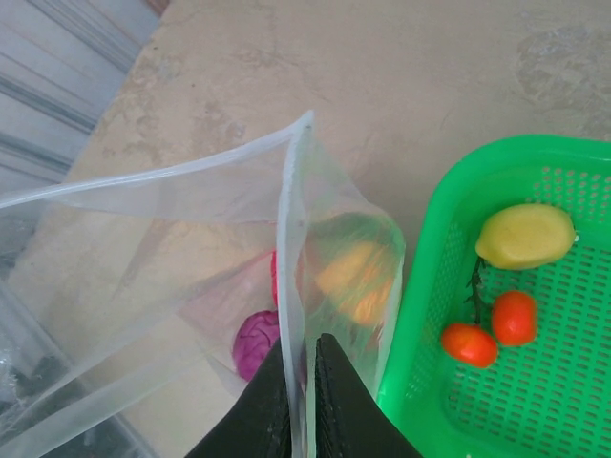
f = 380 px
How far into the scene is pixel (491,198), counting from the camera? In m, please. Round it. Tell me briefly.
Close to 0.29 meters.
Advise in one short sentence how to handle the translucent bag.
Grip it gently by the rim so the thin plastic doesn't tear or spill its contents.
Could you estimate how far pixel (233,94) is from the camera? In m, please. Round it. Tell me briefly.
Somewhere near 0.46 meters.
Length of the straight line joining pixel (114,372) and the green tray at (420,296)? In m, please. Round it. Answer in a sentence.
That's roughly 0.38 meters.
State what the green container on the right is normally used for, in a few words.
Holding and carrying items
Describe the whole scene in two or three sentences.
A translucent plastic bag with several colorful items inside, including a purple one, stands open on a worn, light brown surface. To its right is a green basket holding a yellow potato-like item and two small red tomato-like items. The dark tips of a gripper are visible at the bottom edge.
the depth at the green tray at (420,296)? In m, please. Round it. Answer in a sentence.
I'd say 0.26 meters.
